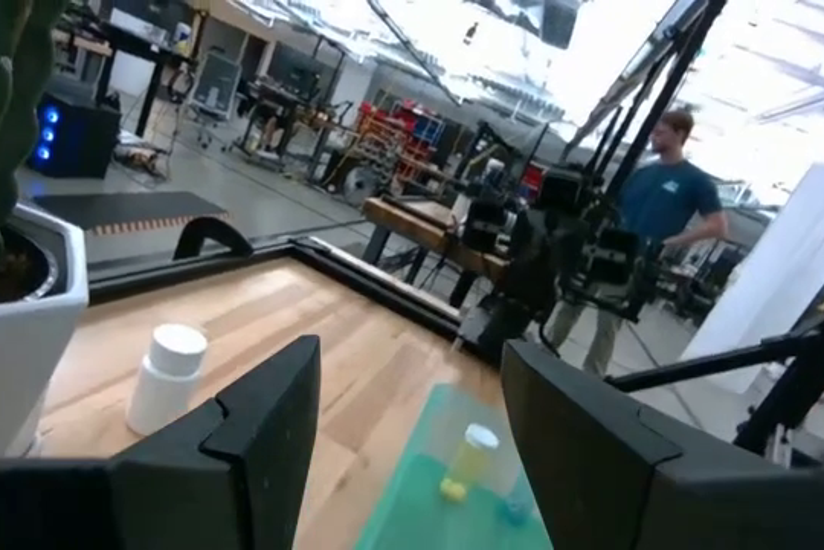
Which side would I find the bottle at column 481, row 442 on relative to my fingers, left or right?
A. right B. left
A
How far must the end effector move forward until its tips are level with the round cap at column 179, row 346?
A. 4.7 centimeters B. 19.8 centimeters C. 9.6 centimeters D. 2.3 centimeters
B
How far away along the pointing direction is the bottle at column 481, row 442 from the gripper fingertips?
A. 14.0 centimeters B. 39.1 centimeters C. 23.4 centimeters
C
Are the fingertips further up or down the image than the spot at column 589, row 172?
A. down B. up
A
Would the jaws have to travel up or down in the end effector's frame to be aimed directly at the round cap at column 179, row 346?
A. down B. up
A
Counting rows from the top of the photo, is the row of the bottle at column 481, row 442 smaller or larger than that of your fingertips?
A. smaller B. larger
B
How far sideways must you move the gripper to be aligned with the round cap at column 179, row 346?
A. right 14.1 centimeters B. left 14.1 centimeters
B
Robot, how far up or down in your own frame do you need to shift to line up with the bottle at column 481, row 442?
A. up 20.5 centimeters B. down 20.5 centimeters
B
